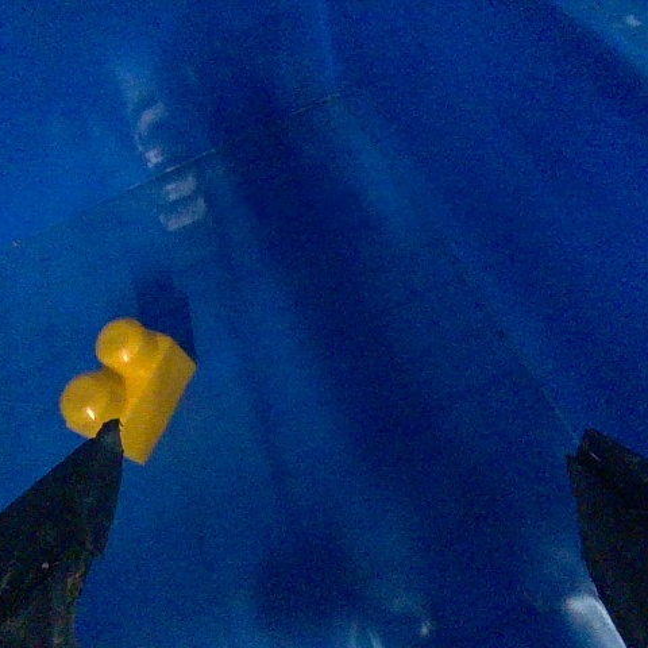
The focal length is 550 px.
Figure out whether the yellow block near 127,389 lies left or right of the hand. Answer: Left.
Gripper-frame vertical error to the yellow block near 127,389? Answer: 9.7 cm down.
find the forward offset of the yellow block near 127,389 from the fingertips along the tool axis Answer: Approx. 15.4 cm.
